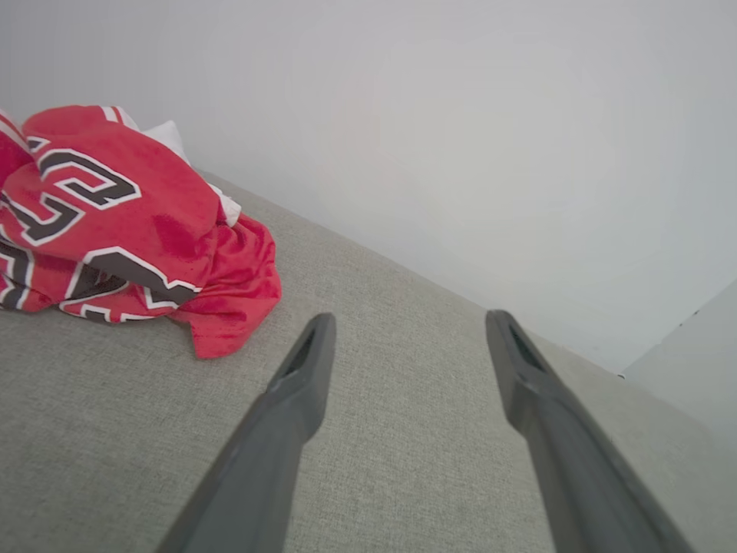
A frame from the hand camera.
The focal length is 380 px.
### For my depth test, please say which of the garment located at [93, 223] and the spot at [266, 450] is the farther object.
The garment located at [93, 223].

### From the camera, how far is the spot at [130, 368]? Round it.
22 cm.

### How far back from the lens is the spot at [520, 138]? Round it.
52 cm.

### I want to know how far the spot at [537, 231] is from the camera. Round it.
60 cm.

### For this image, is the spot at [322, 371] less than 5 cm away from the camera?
No.

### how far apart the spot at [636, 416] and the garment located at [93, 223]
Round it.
51 cm.

